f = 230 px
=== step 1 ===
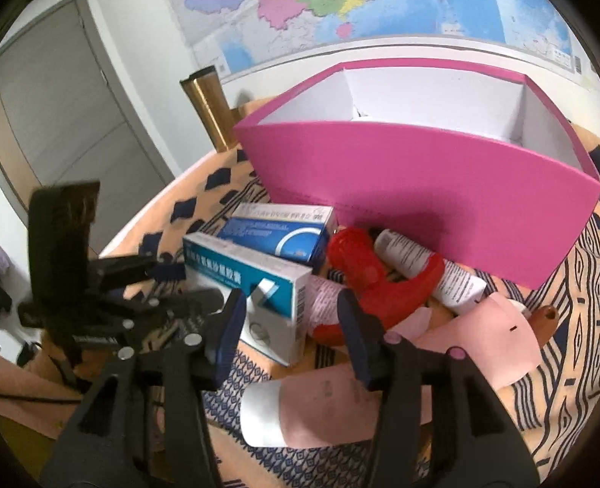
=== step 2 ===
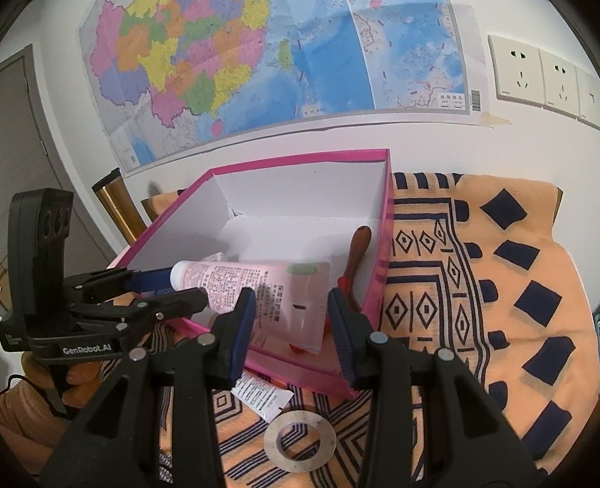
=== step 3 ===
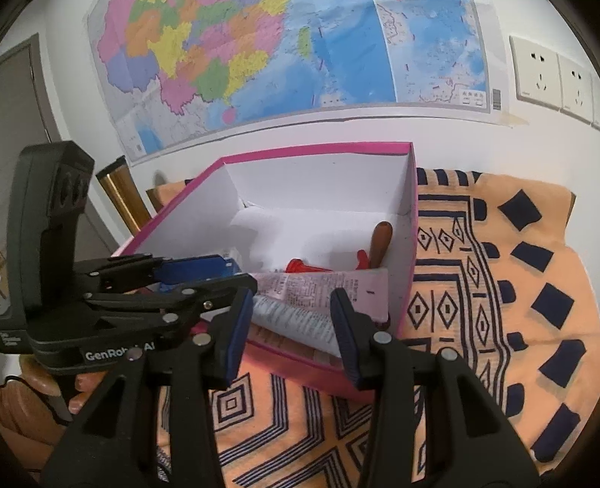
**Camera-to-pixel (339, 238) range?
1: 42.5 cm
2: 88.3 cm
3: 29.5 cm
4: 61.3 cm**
3

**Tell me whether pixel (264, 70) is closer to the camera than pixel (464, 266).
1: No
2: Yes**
1

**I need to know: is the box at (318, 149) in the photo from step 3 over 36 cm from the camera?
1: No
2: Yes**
1

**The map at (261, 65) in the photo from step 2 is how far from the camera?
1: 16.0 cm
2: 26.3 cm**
2

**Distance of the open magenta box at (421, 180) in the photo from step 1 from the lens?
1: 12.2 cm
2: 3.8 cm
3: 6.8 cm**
1

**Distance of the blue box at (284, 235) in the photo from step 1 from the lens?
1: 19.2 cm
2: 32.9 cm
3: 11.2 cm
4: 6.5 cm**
1

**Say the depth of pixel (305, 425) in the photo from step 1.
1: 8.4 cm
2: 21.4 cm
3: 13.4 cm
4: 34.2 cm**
1

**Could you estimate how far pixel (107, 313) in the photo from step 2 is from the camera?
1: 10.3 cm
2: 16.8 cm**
1

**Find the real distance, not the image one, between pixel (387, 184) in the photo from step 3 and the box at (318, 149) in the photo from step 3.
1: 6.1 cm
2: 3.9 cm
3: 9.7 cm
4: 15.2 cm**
3

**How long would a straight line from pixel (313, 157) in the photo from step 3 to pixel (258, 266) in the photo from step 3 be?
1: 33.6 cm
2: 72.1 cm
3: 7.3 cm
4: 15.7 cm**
4

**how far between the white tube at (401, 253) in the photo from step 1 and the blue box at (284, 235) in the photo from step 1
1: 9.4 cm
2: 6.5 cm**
1

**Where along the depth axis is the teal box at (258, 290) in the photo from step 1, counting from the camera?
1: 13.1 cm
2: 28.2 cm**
1

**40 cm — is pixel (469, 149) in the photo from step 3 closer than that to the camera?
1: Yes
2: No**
1

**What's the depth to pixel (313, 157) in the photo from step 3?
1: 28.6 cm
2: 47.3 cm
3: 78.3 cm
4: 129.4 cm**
1

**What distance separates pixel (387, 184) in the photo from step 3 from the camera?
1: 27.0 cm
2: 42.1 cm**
1

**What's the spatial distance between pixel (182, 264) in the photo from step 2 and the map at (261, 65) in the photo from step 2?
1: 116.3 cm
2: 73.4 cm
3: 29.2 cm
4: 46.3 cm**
3

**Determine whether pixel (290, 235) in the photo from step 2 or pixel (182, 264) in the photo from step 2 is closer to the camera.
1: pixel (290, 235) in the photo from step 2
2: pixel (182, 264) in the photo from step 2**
2

